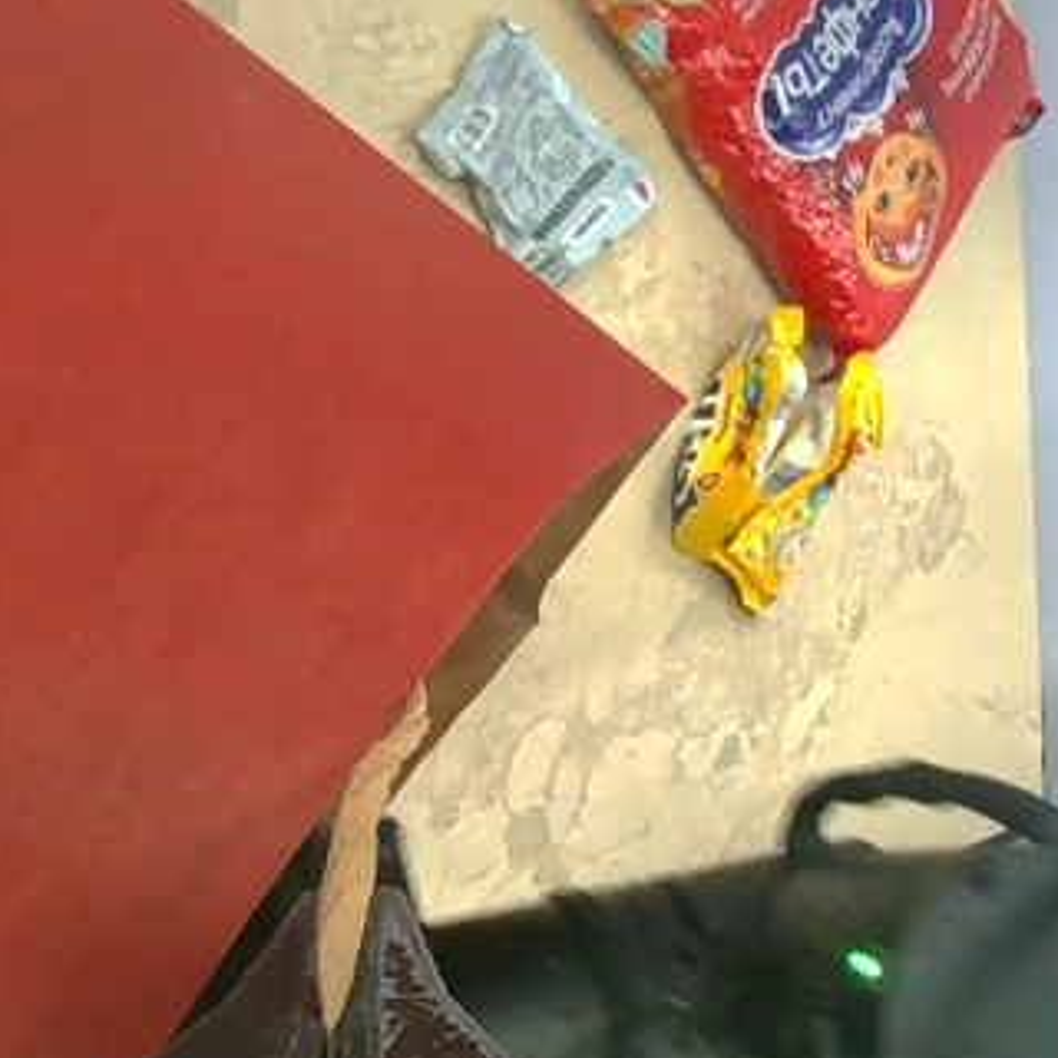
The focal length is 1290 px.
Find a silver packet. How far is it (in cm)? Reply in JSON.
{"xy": [557, 186], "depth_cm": 52.5}
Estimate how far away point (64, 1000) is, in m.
0.169
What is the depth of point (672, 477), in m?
0.586
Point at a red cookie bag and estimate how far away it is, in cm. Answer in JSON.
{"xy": [828, 54], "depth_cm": 54.9}
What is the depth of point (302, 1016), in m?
0.102
